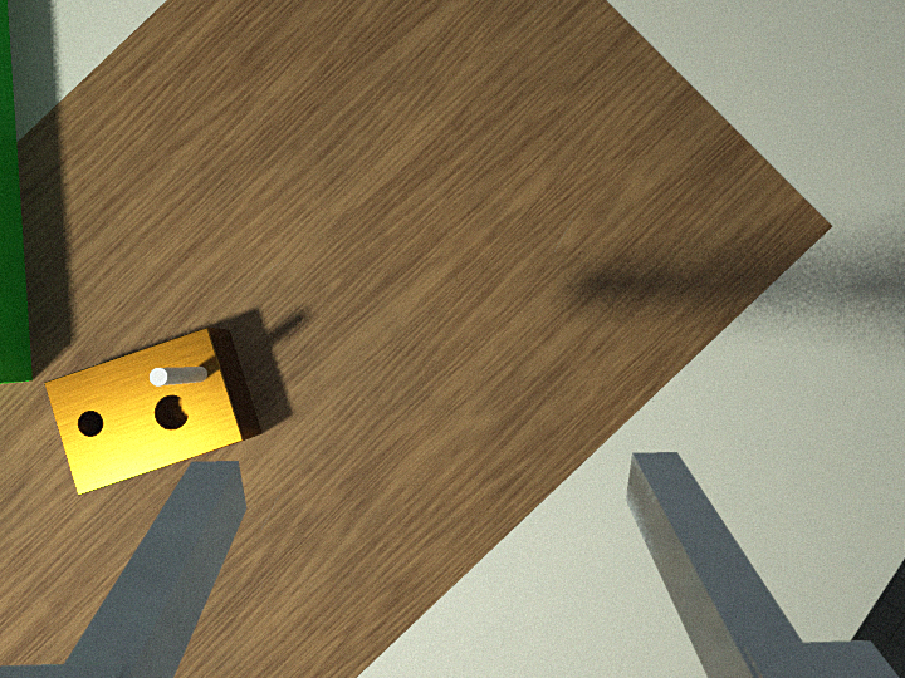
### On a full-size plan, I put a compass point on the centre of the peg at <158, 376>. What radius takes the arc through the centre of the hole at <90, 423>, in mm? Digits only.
56

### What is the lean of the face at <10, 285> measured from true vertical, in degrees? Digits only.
0

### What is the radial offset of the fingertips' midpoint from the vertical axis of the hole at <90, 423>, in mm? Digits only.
169

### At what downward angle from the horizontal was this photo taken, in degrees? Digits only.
87

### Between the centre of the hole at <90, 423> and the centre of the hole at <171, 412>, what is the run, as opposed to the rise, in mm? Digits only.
39

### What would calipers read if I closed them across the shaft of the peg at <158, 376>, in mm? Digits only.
7

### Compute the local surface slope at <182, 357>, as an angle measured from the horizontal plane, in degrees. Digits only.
0

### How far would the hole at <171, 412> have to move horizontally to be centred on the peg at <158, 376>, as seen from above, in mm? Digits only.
22

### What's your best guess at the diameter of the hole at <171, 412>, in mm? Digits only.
16

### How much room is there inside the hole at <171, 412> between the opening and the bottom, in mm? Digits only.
12

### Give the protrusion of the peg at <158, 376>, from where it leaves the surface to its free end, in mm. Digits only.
36

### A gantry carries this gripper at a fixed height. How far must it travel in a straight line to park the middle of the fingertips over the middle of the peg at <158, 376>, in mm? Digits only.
120

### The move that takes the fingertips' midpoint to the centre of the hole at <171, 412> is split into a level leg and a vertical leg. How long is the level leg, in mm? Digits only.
131

